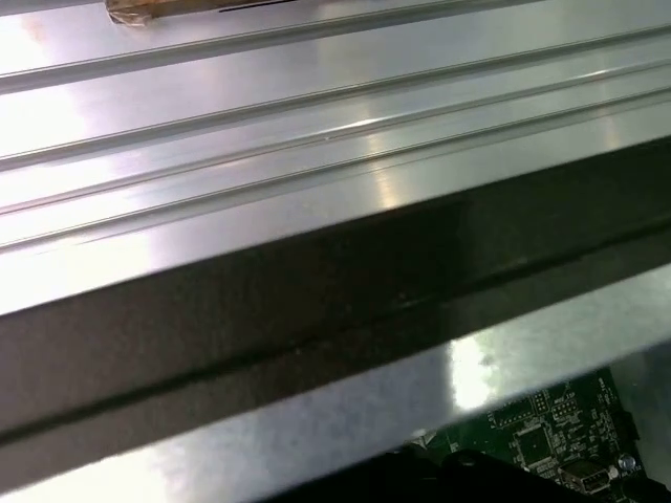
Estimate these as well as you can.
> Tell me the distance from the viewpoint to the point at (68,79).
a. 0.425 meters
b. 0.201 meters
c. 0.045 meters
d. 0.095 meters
b. 0.201 meters
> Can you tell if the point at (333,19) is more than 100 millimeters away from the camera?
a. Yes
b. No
a. Yes
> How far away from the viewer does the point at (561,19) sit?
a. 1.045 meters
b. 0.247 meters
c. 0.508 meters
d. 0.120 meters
b. 0.247 meters
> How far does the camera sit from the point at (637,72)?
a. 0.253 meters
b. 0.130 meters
a. 0.253 meters
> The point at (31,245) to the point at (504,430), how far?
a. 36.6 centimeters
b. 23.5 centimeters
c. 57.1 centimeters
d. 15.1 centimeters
b. 23.5 centimeters
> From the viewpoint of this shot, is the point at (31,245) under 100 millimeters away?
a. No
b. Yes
a. No
